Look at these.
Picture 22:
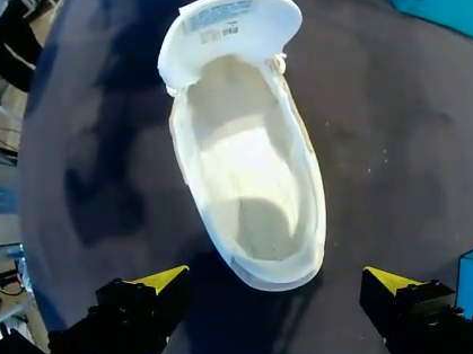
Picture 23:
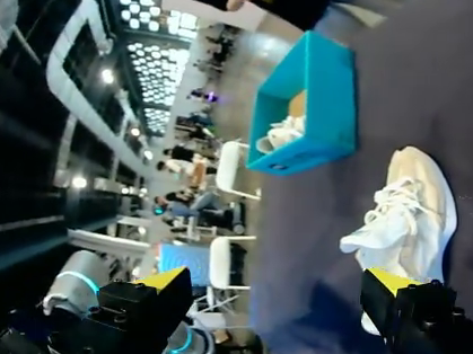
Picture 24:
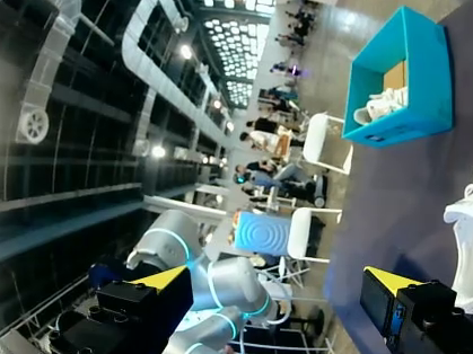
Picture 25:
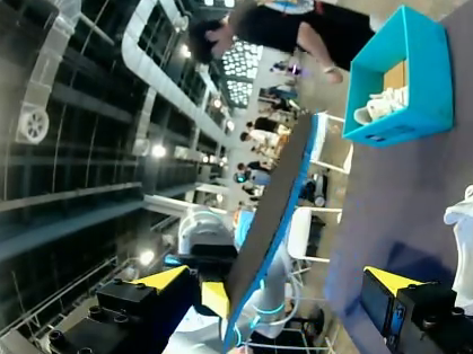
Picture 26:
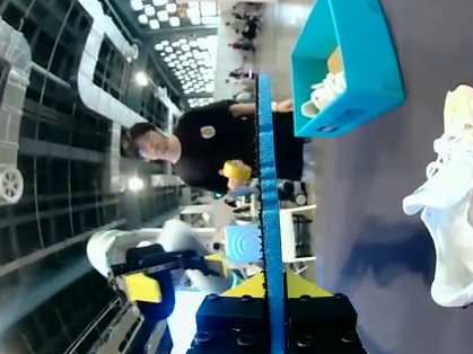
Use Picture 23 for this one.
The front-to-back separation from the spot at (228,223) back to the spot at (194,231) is 62 cm.
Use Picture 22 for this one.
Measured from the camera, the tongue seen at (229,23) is 10 cm away.
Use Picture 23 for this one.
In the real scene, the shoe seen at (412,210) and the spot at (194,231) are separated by 447 cm, point to point.
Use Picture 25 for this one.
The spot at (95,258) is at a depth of 538 cm.
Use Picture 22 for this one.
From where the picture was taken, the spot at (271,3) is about 9 cm away.
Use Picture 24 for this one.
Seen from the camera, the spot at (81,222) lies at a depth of 475 cm.
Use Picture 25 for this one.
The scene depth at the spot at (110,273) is 603 cm.
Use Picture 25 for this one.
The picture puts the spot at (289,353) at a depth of 230 cm.
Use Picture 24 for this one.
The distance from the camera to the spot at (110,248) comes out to 607 cm.
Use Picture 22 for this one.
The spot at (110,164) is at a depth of 25 cm.
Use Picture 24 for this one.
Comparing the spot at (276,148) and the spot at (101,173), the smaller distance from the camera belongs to the spot at (276,148).
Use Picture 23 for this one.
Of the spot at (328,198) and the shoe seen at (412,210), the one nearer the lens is the shoe seen at (412,210).
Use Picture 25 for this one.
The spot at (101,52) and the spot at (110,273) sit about 587 cm from each other.
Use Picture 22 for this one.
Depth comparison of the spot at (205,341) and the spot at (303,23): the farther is the spot at (303,23).
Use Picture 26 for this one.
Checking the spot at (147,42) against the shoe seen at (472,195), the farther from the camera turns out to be the spot at (147,42).
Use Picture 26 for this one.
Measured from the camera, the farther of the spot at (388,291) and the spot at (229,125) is the spot at (229,125).
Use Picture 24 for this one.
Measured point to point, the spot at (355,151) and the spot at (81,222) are 585 cm apart.
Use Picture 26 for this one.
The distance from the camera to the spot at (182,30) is 662 cm.
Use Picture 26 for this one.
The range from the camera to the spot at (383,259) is 45 cm.
